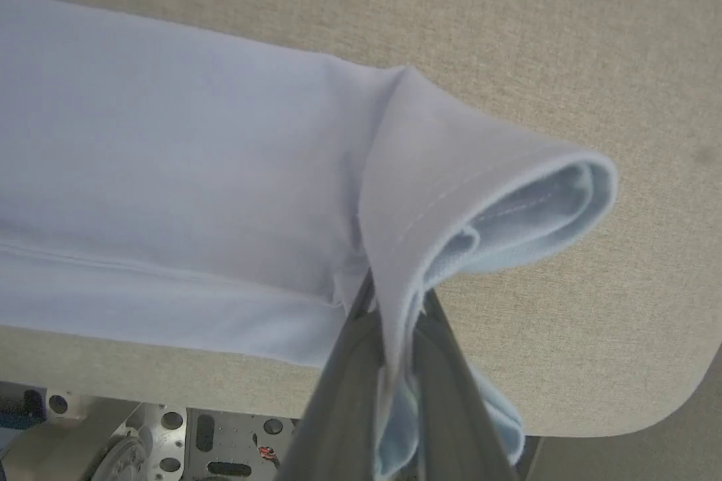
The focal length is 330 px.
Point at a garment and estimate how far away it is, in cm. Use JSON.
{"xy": [200, 168], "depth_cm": 15.6}
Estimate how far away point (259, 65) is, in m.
0.15
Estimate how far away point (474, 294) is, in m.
0.20
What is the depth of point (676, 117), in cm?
18.9
